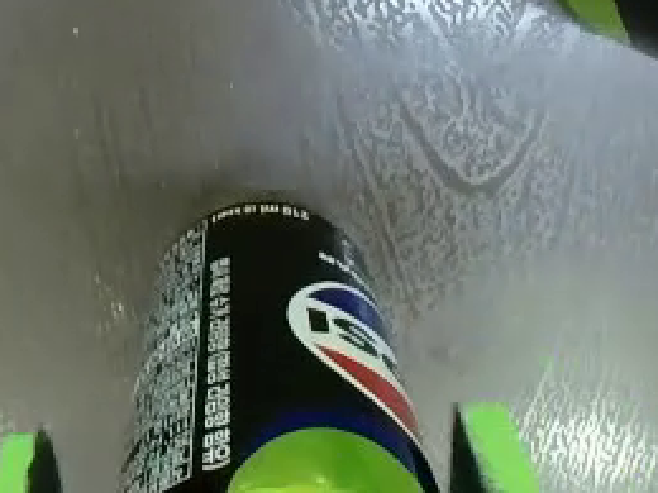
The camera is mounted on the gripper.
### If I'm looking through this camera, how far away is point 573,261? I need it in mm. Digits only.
235

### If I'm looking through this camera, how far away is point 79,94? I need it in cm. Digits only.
19.8

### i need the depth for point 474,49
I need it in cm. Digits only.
20.8

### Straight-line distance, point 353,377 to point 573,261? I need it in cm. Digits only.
11.3

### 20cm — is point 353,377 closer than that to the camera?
Yes.

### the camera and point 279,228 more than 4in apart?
Yes.

